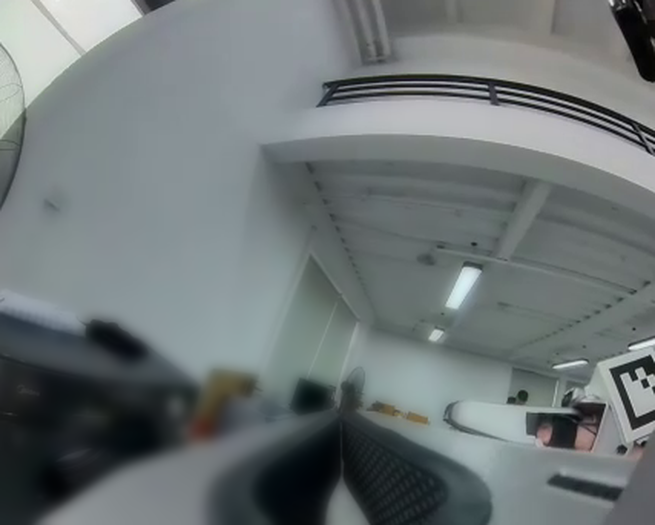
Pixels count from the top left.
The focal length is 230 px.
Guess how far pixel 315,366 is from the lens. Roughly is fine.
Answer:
382 centimetres
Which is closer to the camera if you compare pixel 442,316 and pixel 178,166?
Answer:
pixel 178,166
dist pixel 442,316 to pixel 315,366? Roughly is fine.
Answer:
274 centimetres
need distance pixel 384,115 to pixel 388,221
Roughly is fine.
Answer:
123 centimetres
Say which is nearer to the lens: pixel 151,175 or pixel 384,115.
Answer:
pixel 151,175
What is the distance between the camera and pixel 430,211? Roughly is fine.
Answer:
215 centimetres
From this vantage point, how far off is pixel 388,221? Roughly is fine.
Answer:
254 centimetres
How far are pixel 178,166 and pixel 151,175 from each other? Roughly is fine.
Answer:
18 centimetres
